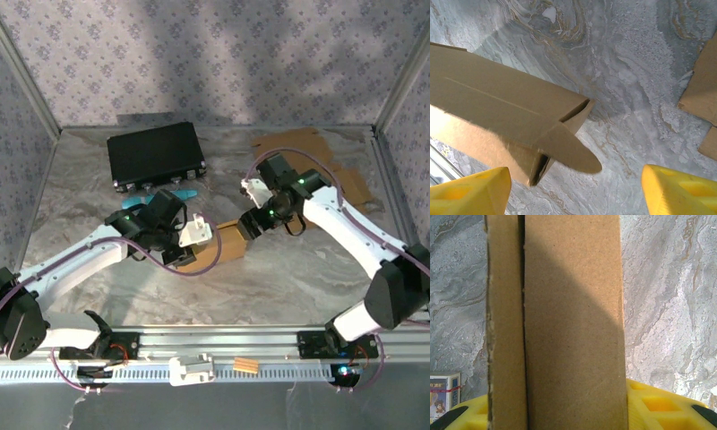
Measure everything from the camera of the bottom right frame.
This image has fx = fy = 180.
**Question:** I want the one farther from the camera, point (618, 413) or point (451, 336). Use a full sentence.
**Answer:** Of the pair point (618, 413) and point (451, 336), the one farther out is point (451, 336).

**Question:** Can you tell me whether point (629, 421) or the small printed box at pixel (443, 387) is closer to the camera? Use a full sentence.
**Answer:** Between point (629, 421) and the small printed box at pixel (443, 387), the lens is nearest to point (629, 421).

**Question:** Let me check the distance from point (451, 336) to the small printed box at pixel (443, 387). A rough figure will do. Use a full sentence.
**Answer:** Point (451, 336) and the small printed box at pixel (443, 387) sit about 7 centimetres from each other.

